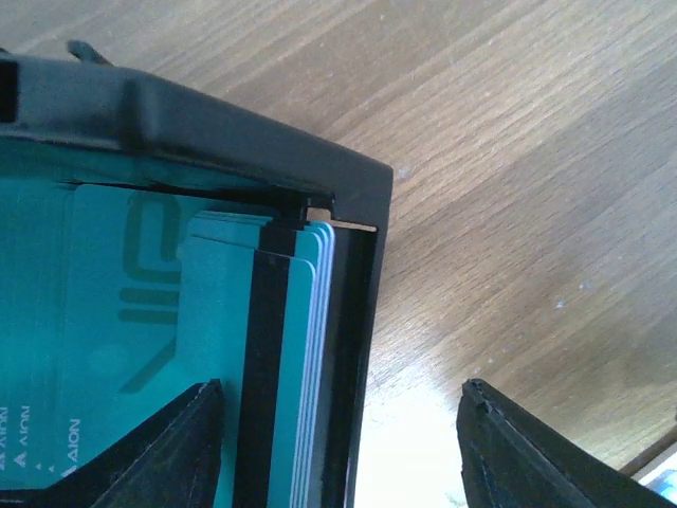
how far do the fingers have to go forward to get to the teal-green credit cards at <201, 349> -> about 1.0 centimetres
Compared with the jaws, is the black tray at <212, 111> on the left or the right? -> left
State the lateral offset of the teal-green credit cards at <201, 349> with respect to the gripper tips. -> left 3.4 centimetres
